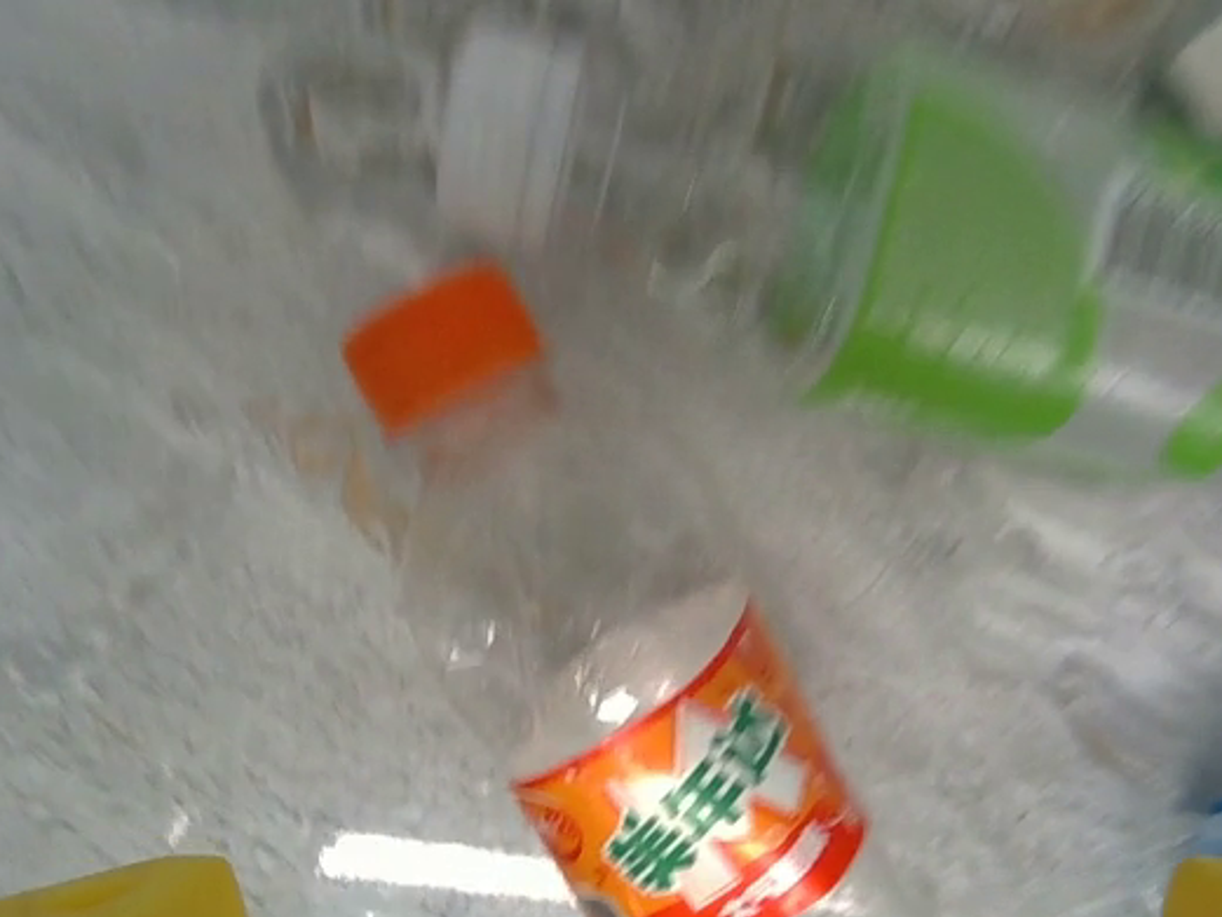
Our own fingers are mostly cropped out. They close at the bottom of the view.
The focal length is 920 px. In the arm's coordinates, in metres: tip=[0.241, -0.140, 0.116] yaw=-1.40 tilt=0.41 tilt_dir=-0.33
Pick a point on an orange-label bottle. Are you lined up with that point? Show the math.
Orange-label bottle: pixel (688, 822)
Spot straight below the gripper: (641, 778)
Error right in the image ~ 0.008 m
Error up in the image ~ -0.007 m
Image right, in the arm's axes = (cos(yaw), sin(yaw)) = (cos(-1.40), sin(-1.40)) = (0.170, -0.985)
Image up, in the arm's axes = (-sin(yaw), cos(yaw)) = (0.985, 0.170)
Move = error right * image right + error up * image up = 0.008 * (0.170, -0.985) + (-0.007) * (0.985, 0.170) = (-0.006, -0.009) m
Goal = tip + move = (0.241, -0.140) + (-0.006, -0.009) = (0.235, -0.149) m
Distance to move = sqrt((-0.006)**2 + (-0.009)**2) = 0.011 m
Lined up (within 0.02 m)? 0.011 < 0.02, so yes
